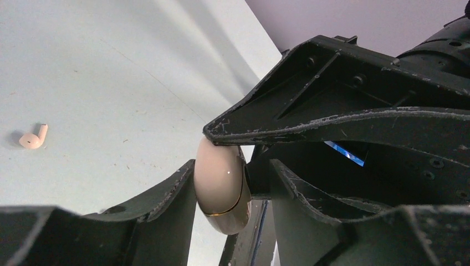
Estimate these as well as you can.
[INFO] distance camera to the pale earbud at (x=32, y=139) (inches): 9.9
[INFO] the charging case at (x=221, y=189) len (inches): 1.8
[INFO] estimated width of the charging case at (x=221, y=189) (inches): 1.0
[INFO] measured depth of the charging case at (x=221, y=189) (inches): 4.2
